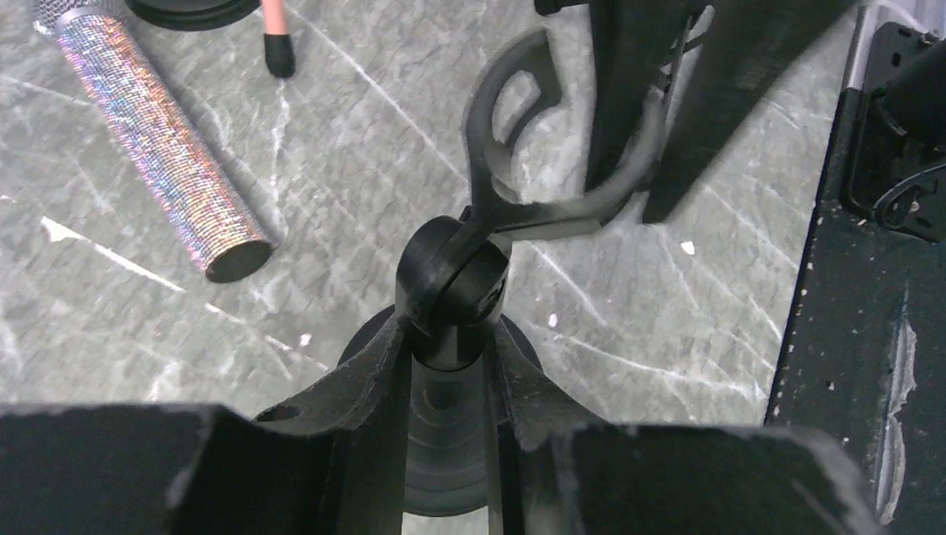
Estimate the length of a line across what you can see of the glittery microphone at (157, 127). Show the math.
True size ≈ 3.8 cm
Endpoints: (126, 149), (182, 111)
Size in the image = √((182 - 126)² + (149 - 111)²) = 68 px
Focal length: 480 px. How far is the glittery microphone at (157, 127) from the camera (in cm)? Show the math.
Distance = focal length × true size / size in the image = 480 × 3.8 / 68 = 26.8 cm
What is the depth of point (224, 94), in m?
0.327
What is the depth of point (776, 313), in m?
0.302
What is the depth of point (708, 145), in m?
0.098
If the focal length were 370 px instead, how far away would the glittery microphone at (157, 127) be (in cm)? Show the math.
Distance = focal length × true size / size in the image = 370 × 3.8 / 68 = 20.7 cm
